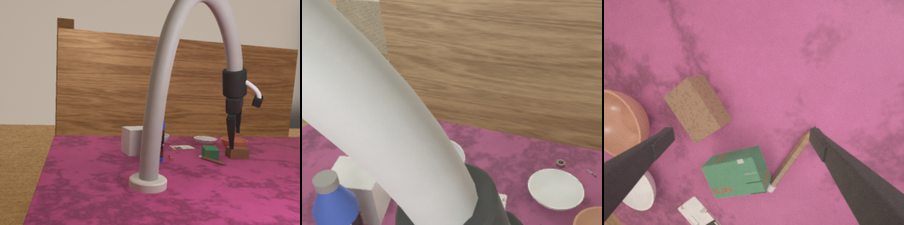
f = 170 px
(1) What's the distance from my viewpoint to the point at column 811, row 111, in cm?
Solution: 19.0
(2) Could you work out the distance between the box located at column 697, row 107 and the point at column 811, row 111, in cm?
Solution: 12.6
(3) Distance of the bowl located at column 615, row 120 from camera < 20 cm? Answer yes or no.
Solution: no
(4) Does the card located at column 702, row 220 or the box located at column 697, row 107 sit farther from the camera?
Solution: card
